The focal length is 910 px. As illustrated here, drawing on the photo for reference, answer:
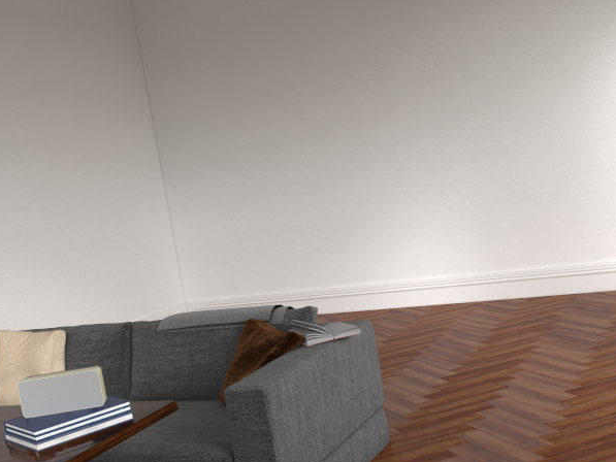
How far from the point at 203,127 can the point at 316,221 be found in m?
1.51

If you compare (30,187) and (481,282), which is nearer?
(30,187)

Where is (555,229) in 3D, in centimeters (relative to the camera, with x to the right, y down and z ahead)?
(209, -1, 792)

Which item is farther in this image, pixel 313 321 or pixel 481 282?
pixel 481 282

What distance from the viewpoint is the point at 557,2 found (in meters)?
7.68

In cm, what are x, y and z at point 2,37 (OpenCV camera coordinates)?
(-253, -160, 753)

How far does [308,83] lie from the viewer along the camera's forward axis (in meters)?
8.65

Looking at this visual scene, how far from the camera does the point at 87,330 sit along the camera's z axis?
507cm

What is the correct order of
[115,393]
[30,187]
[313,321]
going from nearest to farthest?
[313,321]
[115,393]
[30,187]

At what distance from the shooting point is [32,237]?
7.55m

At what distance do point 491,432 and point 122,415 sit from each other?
2304 millimetres

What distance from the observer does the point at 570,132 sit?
7.78 m

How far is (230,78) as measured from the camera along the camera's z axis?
353 inches

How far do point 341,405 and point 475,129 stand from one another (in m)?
4.43

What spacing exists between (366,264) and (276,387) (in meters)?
5.07

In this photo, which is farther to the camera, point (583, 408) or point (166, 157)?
point (166, 157)

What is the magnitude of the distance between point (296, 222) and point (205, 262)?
1.13 m

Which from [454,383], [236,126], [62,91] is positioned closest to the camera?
[454,383]

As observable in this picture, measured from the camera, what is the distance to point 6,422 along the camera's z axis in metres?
2.91

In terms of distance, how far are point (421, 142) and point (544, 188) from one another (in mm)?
1133

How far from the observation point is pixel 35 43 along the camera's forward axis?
7.89m

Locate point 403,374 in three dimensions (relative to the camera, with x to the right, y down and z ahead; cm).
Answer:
(63, 95, 603)

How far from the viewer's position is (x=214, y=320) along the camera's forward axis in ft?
15.3
